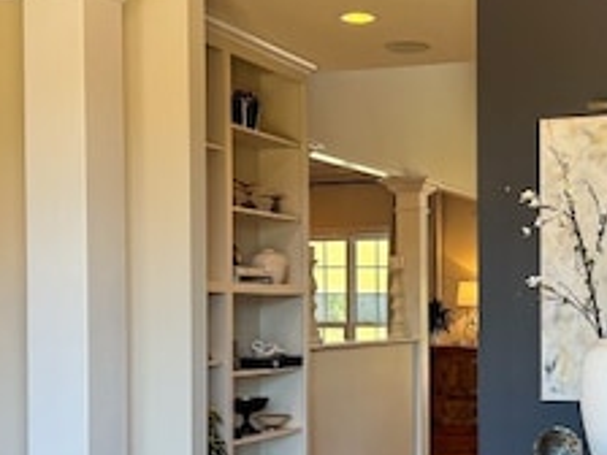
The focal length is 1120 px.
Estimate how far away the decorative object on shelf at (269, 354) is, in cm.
594.1
